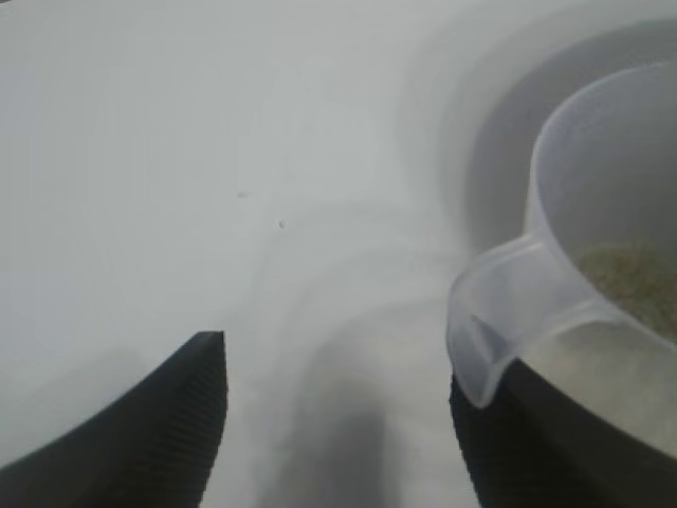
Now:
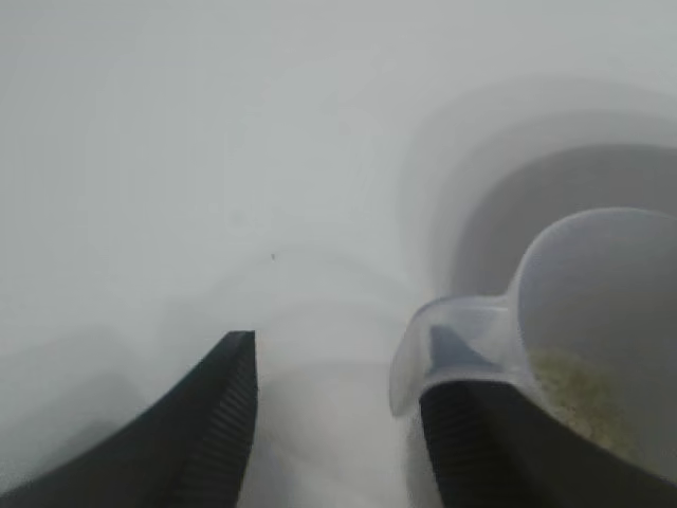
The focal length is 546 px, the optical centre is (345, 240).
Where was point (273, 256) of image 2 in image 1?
[276, 218]
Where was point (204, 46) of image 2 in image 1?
[174, 32]
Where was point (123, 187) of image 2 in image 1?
[121, 187]
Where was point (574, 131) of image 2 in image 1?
[569, 18]
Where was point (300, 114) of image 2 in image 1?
[280, 74]
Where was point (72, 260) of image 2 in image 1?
[86, 266]
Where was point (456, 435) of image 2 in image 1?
on the gripper
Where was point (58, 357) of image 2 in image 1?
[90, 357]
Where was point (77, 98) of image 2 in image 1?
[65, 114]
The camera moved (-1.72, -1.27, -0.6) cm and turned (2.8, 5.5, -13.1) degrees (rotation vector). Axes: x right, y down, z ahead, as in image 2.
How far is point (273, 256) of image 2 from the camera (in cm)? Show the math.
Match in image 1: (276, 218)
Lens distortion: small
Corrected for the turn = (276, 218) rotated by (-2.8, -5.5, 13.1) degrees = (226, 223)
Shift in x = 226 − 273 = -47 px
Pixels from centre = 226 − 345 = -119 px
Depth = (focal length × move right − pixels from centre × move ahead) / shift = (546 × (-1.72) − (-119) × (-0.6)) / (-47) = (-939.12 − 71.4) / (-47) = -1010.52 / (-47) = 21.5 cm
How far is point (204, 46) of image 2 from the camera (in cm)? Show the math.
Match in image 1: (174, 32)
Lens distortion: small
Corrected for the turn = (174, 32) rotated by (-2.8, -5.5, 13.1) degrees = (169, 17)
Shift in x = 169 − 204 = -35 px
Pixels from centre = 169 − 345 = -176 px
Depth = (focal length × move right − pixels from centre × move ahead) / shift = (546 × (-1.72) − (-176) × (-0.6)) / (-35) = (-939.12 − 105.6) / (-35) = -1044.72 / (-35) = 29.8 cm
